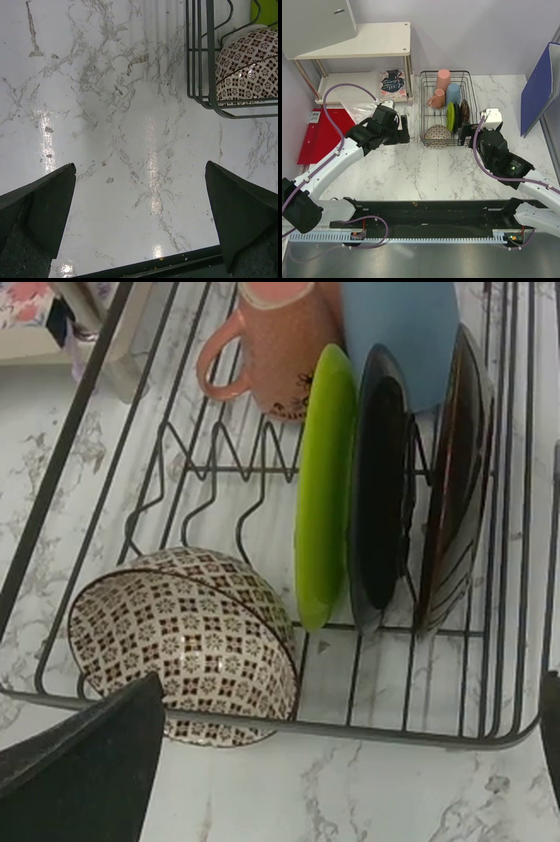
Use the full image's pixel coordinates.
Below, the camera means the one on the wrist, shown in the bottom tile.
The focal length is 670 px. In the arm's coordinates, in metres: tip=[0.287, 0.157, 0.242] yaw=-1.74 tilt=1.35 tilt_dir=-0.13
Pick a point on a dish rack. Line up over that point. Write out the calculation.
Dish rack: pixel (405, 735)
Where the gripper would land: (419, 839)
Error right in the image ≈ -0.003 m
Error up in the image ≈ 0.050 m
Image right, in the arm's axes = (cos(yaw), sin(yaw)) = (cos(-1.74), sin(-1.74)) = (-0.168, -0.986)
Image up, in the arm's axes = (-sin(yaw), cos(yaw)) = (0.986, -0.168)
Move = error right · image right + error up · image up = -0.003 · (-0.168, -0.986) + 0.050 · (0.986, -0.168) = (0.050, -0.005) m
New position = tip + move = (0.287, 0.157) + (0.050, -0.005) = (0.337, 0.152) m
Length of the move = √(0.050² + (-0.005)²) = 0.050 m
Lined up already (within 0.02 m)? 0.050 ≥ 0.02, so no
